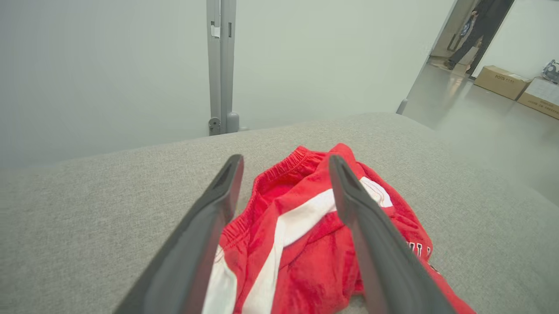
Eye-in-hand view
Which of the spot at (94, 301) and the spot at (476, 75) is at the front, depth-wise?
spot at (94, 301)
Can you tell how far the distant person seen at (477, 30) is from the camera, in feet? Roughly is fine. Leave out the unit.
9
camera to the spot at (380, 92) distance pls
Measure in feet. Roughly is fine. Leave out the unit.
3
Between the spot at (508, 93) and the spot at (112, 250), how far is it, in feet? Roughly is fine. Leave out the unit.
12
